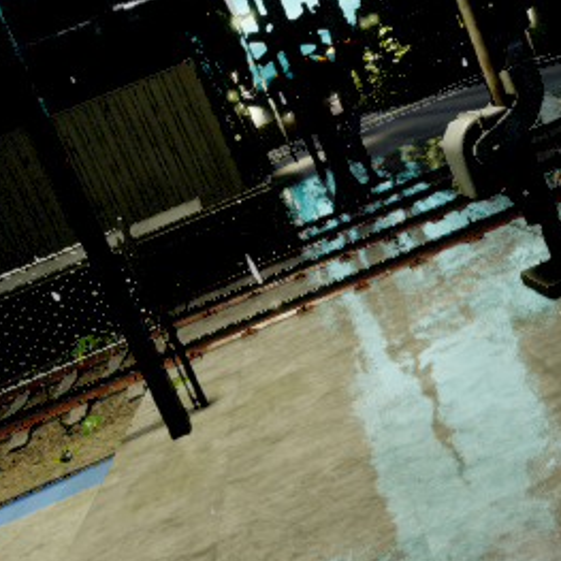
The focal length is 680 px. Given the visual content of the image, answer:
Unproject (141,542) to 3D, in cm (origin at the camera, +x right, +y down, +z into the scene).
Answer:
(-93, 178, 509)

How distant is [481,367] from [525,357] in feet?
1.16

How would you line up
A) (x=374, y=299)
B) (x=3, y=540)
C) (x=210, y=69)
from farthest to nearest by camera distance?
(x=210, y=69) → (x=374, y=299) → (x=3, y=540)

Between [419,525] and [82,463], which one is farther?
[82,463]

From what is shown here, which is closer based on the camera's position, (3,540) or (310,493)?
(310,493)

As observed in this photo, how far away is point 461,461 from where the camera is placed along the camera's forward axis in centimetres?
421

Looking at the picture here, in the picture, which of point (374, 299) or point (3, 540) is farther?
point (374, 299)

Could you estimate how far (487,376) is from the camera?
16.6ft

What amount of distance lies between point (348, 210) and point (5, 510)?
9750 mm

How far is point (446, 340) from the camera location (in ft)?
19.8

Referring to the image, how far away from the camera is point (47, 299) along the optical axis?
43.4 ft

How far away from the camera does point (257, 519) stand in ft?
15.3

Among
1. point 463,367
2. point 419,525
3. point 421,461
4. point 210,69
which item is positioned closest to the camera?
point 419,525

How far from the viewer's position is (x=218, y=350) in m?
8.96

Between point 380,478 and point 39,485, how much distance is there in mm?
4177

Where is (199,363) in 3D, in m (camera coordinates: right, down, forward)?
(-0.96, 0.98, 8.78)

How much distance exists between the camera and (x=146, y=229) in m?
12.9

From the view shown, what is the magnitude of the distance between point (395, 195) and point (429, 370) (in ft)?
32.3

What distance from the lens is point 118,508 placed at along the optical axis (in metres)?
5.80

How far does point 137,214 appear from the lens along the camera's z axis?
1299 centimetres

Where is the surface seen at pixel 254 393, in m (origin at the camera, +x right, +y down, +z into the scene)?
(-0.21, 1.06, 6.91)

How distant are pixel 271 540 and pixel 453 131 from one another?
3.60m

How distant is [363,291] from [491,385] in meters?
3.85
